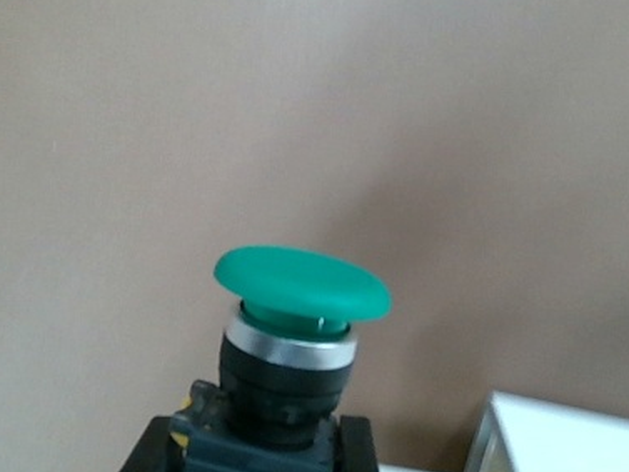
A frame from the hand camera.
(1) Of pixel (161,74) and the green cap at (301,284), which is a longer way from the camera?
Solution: Pixel (161,74).
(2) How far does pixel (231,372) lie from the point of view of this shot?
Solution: 13.8 cm.
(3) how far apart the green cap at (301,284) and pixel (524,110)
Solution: 29.3 cm.
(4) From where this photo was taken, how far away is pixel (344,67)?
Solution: 38.5 cm.
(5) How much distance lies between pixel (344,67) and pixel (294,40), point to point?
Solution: 3.4 cm.
